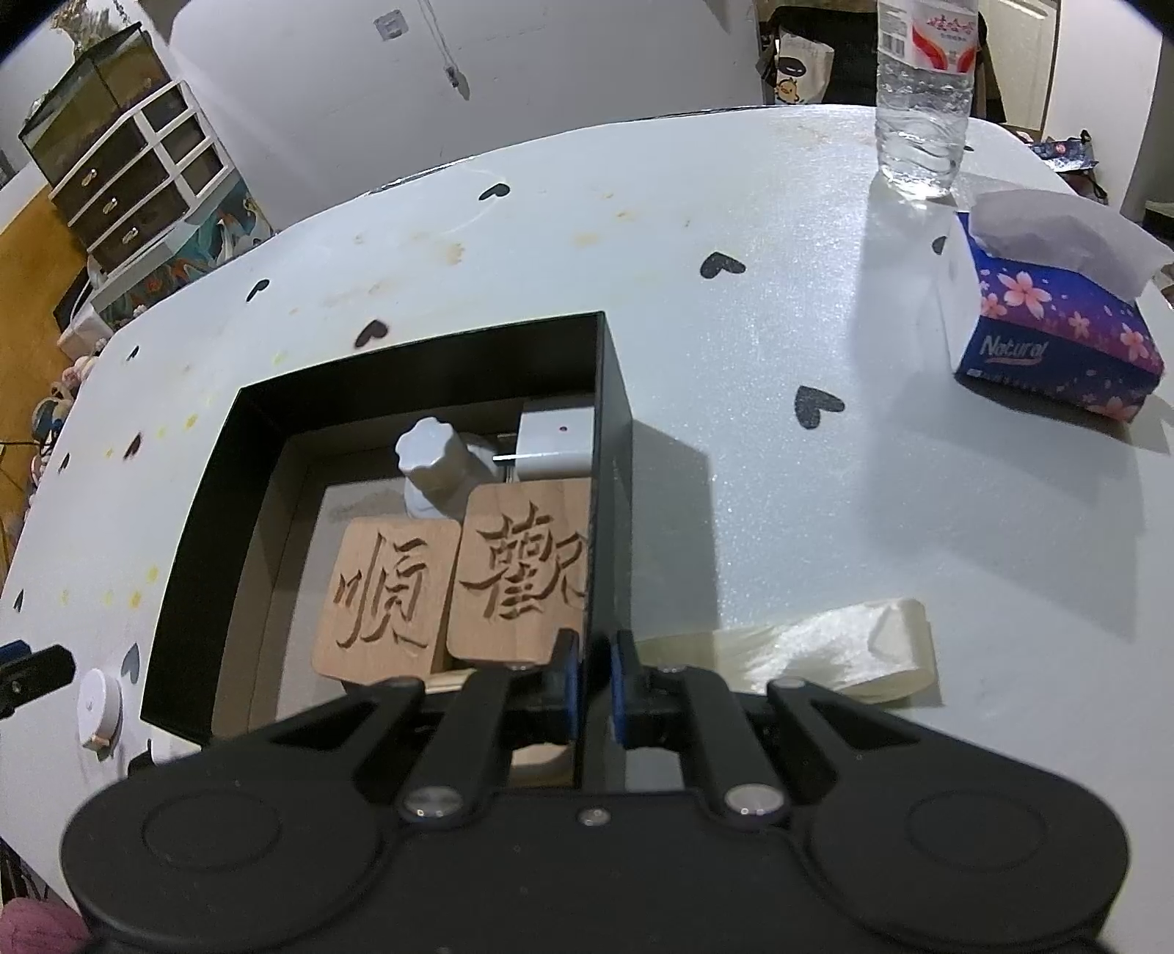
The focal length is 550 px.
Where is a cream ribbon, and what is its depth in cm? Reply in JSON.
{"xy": [822, 650], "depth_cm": 17.5}
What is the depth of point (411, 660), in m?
0.198
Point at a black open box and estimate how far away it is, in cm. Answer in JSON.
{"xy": [221, 470], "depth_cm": 22.2}
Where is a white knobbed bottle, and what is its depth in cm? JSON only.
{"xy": [434, 459], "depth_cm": 22.1}
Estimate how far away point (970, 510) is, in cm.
19.7
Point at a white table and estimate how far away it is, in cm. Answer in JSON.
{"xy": [734, 294], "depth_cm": 28.1}
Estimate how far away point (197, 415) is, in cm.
35.8
